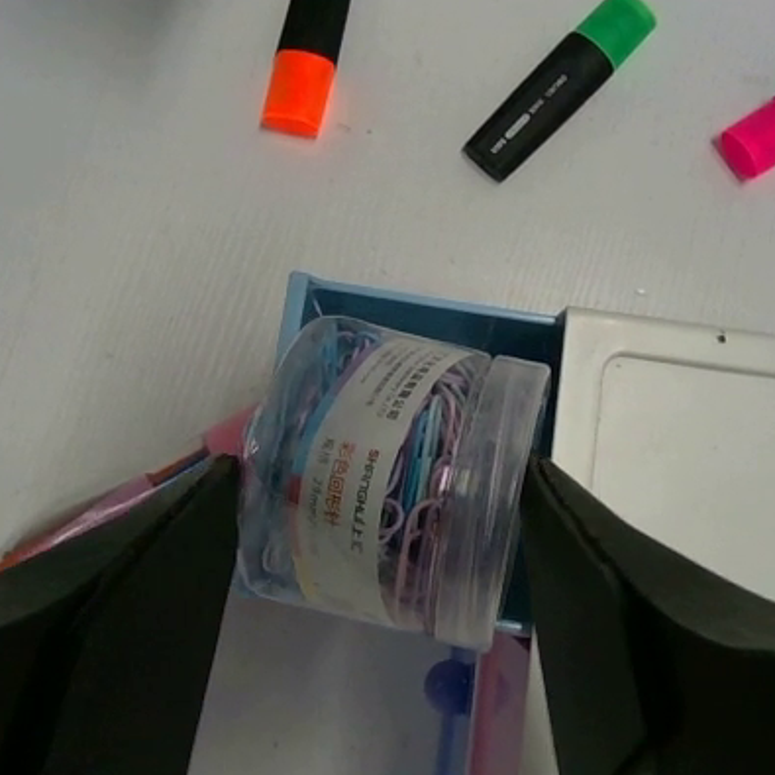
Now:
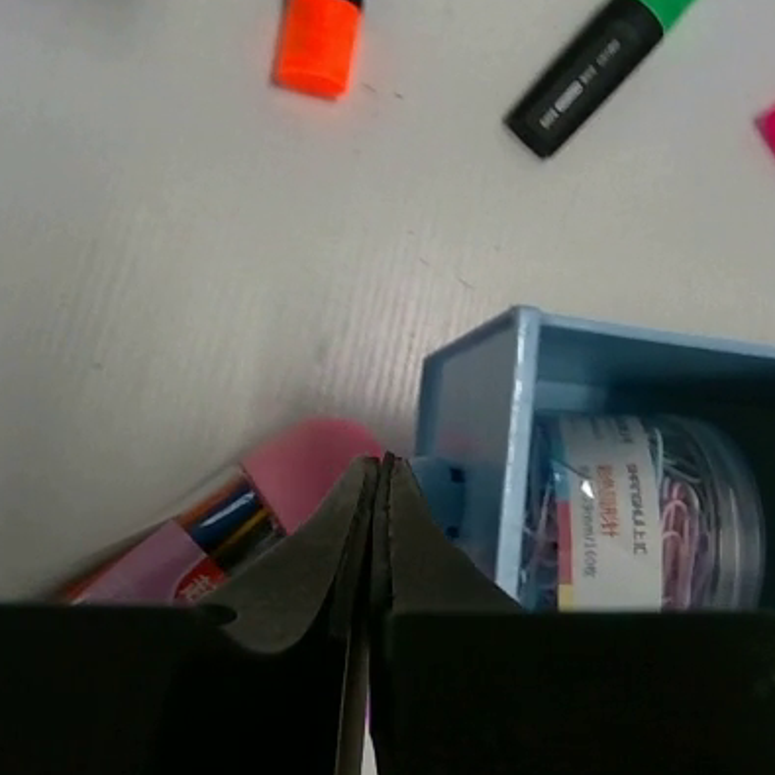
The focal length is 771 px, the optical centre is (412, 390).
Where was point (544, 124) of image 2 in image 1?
[493, 151]
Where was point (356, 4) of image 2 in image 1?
[331, 59]
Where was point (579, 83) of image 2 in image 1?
[528, 114]
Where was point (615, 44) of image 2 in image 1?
[563, 78]
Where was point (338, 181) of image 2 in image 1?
[313, 206]
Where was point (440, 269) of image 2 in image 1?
[398, 279]
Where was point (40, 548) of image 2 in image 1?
[56, 498]
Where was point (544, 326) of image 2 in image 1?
[314, 288]
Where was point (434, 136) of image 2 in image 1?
[399, 165]
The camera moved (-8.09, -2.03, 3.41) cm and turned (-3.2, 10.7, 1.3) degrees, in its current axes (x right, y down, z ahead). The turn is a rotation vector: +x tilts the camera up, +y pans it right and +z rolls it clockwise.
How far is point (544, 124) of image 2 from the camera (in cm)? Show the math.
Match in image 1: (493, 151)
Lens distortion: small
Corrected for the turn = (493, 151) rotated by (3.2, -10.7, -1.3) degrees = (343, 103)
Parallax in x = 343 - 544 = -201 px
Pixels from centre = 343 - 412 = -69 px
Depth = (focal length * move right - pixels from centre * move ahead) / parallax = (771 * (-8.09) - (-69) * 3.41) / (-201) = (-6237.39 - (-235.29)) / (-201) = -6002.1 / (-201) = 29.9 cm
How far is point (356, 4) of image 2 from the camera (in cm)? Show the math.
Match in image 1: (331, 59)
Lens distortion: small
Corrected for the turn = (331, 59) rotated by (3.2, -10.7, -1.3) degrees = (168, -4)
Parallax in x = 168 - 356 = -188 px
Pixels from centre = 168 - 412 = -244 px
Depth = (focal length * move right - pixels from centre * move ahead) / parallax = (771 * (-8.09) - (-244) * 3.41) / (-188) = (-6237.39 - (-832.04)) / (-188) = -5405.35 / (-188) = 28.8 cm
